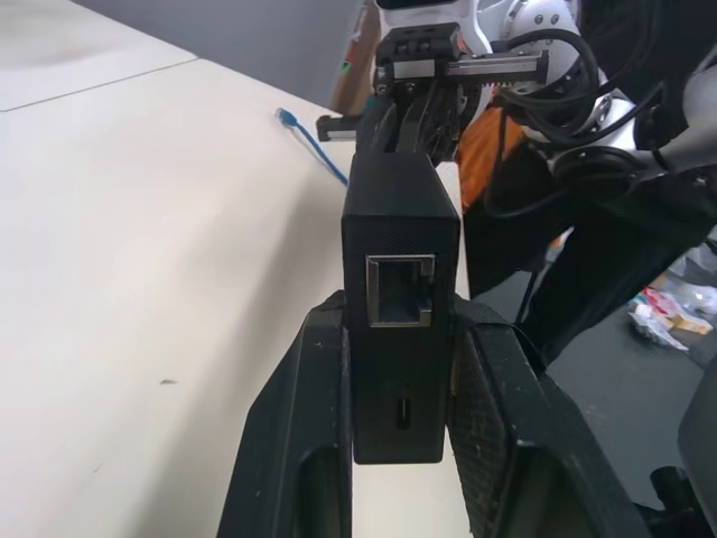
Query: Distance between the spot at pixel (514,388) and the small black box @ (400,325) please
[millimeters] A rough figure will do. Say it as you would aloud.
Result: twenty-three millimetres
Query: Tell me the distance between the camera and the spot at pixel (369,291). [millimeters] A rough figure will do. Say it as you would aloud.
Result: seventy-eight millimetres
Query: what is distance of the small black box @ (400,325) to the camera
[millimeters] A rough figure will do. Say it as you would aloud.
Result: seventy-nine millimetres
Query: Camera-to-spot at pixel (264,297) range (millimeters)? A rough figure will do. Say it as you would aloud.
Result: two hundred ninety-five millimetres
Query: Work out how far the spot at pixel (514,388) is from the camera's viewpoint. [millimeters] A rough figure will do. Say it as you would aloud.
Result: sixty-three millimetres
